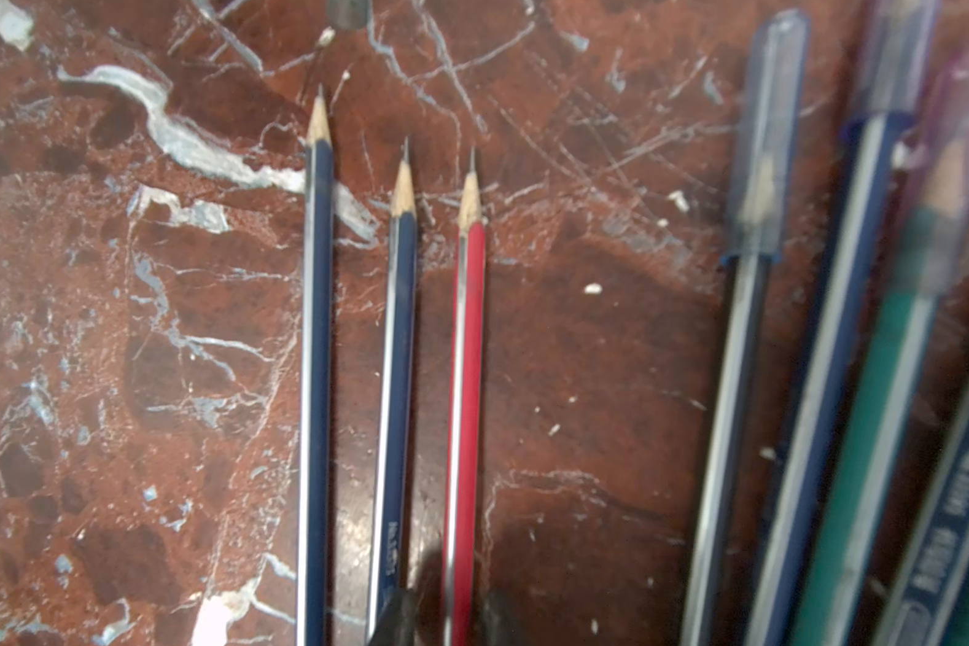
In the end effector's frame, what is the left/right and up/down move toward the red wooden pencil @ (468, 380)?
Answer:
0.5 cm to the right, then 4.3 cm up.
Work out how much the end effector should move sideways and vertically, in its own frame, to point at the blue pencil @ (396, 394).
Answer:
1.2 cm to the left, then 3.8 cm up.
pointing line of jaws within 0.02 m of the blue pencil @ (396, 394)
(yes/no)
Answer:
No.
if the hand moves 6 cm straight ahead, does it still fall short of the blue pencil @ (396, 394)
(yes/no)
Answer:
No.
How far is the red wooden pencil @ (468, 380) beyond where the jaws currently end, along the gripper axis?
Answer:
~2.2 cm.
